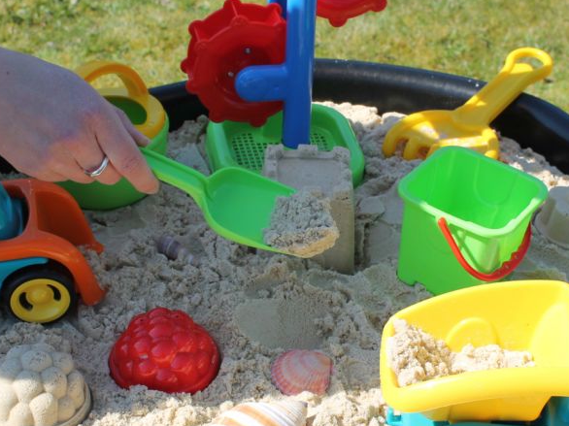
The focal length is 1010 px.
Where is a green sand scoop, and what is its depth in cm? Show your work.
Pixel: (226, 198)
Endpoints: (143, 153), (269, 219)
Apparent size = sqrt((269 - 143)^2 + (219 - 153)^2) = 142 px
True size: about 12.8 cm
Depth = focal length * true size / apparent size = 1010 * 12.8 / 142 = 91.0 cm
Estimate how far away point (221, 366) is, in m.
0.884
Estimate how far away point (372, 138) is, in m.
1.198
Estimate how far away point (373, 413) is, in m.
0.858
